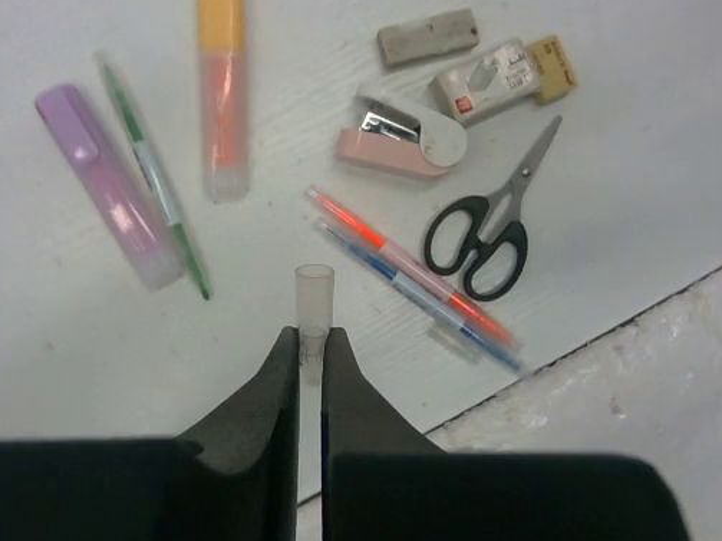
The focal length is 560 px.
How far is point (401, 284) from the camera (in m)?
0.315
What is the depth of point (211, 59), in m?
0.295
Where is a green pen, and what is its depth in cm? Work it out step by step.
Position in the image: (152, 172)
Edge pixels: (98, 58), (208, 290)
Apparent size = sqrt((208 - 98)^2 + (290 - 58)^2) = 257 px
True size: about 14.1 cm
Distance = focal length * true size / apparent size = 560 * 14.1 / 257 = 30.7 cm
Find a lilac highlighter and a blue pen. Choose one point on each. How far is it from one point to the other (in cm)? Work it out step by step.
Lilac highlighter: pixel (142, 237), depth: about 30.2 cm
Blue pen: pixel (401, 283), depth: about 31.5 cm
Difference across the image: about 14.3 cm
Depth difference = 31.5 - 30.2 = 1.3 cm
Total distance = sqrt(difference across the image^2 + depth difference^2) = sqrt(14.3^2 + 1.3^2) = 14.4 cm
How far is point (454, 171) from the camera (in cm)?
32.2
